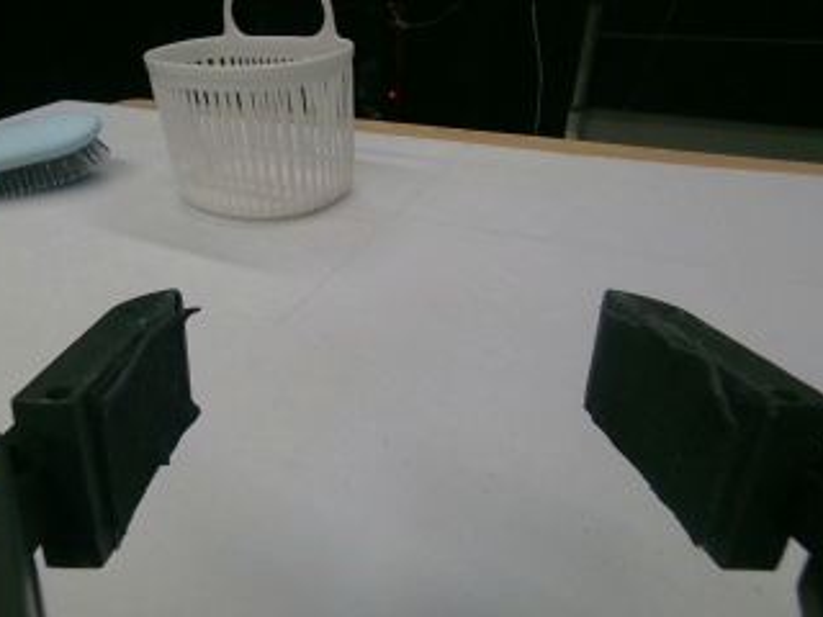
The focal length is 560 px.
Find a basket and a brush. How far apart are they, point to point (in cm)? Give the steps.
Basket: pixel (250, 91), depth ≈ 30.3 cm
Brush: pixel (21, 158), depth ≈ 39.7 cm
Gap in the image plane ≈ 18.0 cm
Depth gap = 39.7 − 30.3 = 9.4 cm
Straight-line distance = √(gap in the image plane² + depth gap²) = √(18.0² + 9.4²) = 20.3 cm
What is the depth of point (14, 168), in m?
0.408
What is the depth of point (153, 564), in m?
0.164
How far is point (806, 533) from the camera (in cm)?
6.9
